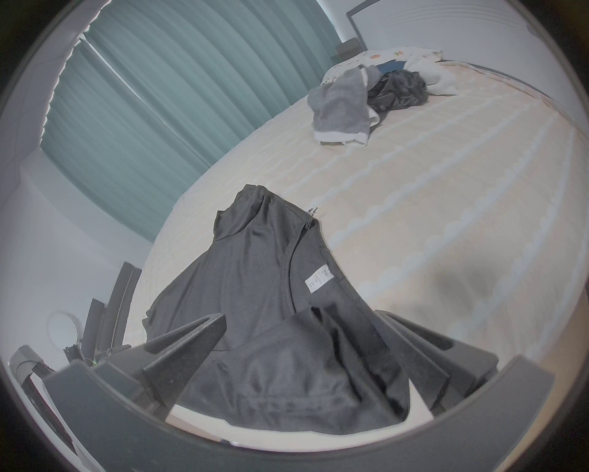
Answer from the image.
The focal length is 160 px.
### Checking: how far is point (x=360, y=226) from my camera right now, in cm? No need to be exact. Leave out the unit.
18

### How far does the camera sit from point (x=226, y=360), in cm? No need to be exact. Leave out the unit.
18

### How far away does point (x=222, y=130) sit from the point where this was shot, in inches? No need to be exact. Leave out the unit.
47

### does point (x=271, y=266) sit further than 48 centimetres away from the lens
no

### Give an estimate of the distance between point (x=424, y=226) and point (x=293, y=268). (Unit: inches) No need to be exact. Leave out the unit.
6

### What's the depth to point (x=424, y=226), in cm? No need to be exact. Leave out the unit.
14

